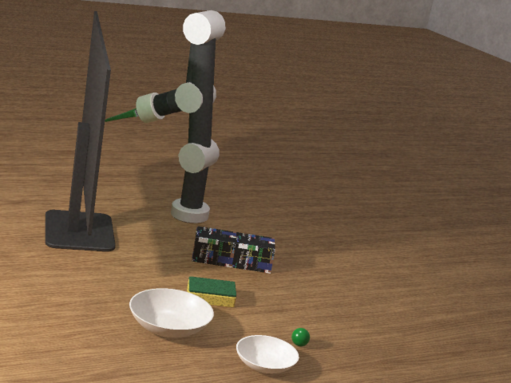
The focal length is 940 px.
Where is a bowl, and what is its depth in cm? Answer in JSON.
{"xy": [171, 312], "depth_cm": 204.2}
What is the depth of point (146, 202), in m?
2.635
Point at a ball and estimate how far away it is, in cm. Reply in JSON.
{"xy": [300, 337], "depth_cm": 199.2}
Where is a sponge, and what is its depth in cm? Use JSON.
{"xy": [213, 290], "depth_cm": 211.8}
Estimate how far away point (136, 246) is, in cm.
235.0
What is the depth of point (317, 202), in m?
2.870
